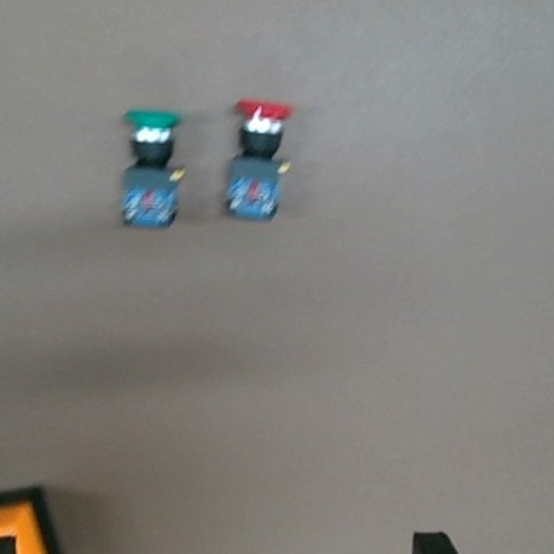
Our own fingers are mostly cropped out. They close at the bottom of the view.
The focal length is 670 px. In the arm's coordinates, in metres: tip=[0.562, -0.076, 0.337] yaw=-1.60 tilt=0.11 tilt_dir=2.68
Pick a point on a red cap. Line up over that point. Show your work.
Red cap: at (269, 109)
Spot straight below the gripper: (262, 282)
Gap right in the picture ≈ 0.006 m
Gap up in the picture ≈ 0.123 m
Picture right, in the arm's axes = (cos(yaw), sin(yaw)) = (cos(-1.60), sin(-1.60)) = (-0.029, -1.000)
Picture up, in the arm's axes = (-sin(yaw), cos(yaw)) = (1.000, -0.029)
Move = gap right × picture right + gap up × picture up = 0.006 × (-0.029, -1.000) + 0.123 × (1.000, -0.029) = (0.123, -0.010) m
New position = tip + move = (0.562, -0.076) + (0.123, -0.010) = (0.685, -0.086) m
Length of the move = √(0.123² + (-0.010)²) = 0.123 m
Lined up before the move (within 0.02 m)? 0.123 ≥ 0.02, so no
